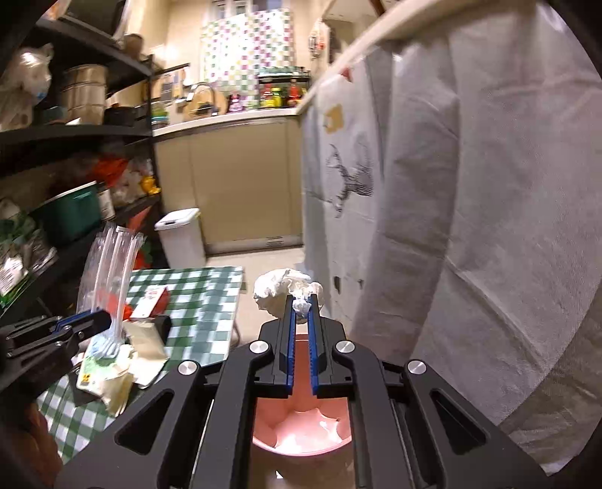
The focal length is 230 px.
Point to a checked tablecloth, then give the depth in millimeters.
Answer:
(195,297), 497 millimeters

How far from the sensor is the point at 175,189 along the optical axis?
1.154m

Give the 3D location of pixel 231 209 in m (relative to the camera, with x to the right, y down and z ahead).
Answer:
(-0.397, -0.215, 1.280)

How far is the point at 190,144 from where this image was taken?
1080mm

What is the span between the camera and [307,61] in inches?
54.88

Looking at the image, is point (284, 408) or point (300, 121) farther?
point (300, 121)

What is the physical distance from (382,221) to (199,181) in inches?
45.46

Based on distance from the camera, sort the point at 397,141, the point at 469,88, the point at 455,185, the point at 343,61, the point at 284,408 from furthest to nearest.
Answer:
the point at 284,408 → the point at 343,61 → the point at 397,141 → the point at 455,185 → the point at 469,88

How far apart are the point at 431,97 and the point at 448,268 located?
0.669 ft

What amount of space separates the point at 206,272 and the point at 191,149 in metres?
0.849

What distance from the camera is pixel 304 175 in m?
1.082

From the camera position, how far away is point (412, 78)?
208mm

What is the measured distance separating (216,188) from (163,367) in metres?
1.079

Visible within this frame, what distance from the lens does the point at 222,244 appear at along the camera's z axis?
4.462 ft

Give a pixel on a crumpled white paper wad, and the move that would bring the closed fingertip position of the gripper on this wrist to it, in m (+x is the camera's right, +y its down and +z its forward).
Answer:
(286, 291), offset (-0.009, -0.011, 0.000)

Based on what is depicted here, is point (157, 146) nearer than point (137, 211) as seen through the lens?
No

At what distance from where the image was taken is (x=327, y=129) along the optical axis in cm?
53.0

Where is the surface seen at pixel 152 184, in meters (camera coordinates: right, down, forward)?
(-0.824, -0.344, 1.064)

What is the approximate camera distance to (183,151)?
108.5 cm
